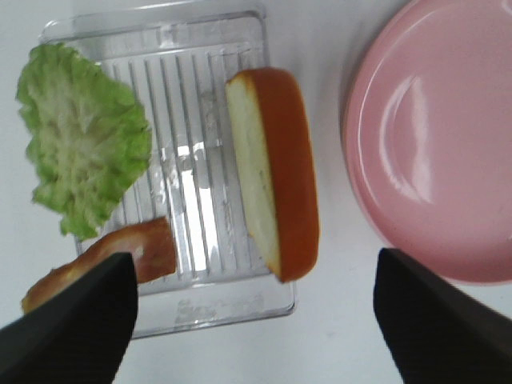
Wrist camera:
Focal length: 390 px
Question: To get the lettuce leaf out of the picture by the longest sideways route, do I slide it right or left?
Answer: Right.

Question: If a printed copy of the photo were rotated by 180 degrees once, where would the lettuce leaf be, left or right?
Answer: Right.

